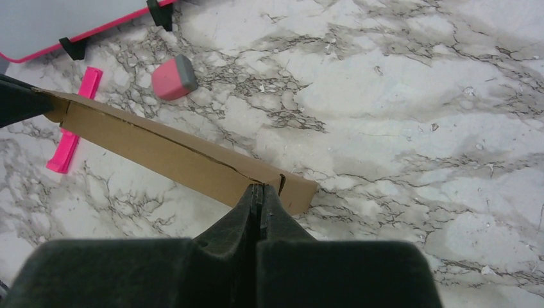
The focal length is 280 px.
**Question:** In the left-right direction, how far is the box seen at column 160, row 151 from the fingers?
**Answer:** Just about 7.2 cm to the left.

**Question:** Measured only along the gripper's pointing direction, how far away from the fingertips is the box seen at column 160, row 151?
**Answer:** It's 4.4 cm.

